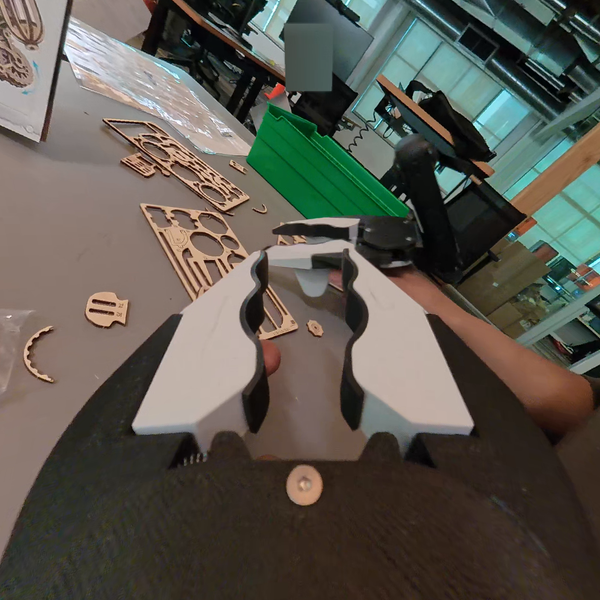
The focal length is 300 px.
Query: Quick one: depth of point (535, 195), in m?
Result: 2.214 m
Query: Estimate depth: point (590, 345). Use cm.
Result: 362.4 cm
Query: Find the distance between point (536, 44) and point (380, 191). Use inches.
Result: 202.8 in
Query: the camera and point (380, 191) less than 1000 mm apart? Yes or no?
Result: yes
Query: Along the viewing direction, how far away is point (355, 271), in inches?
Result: 4.5 in
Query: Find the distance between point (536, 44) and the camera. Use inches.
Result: 140.0 in
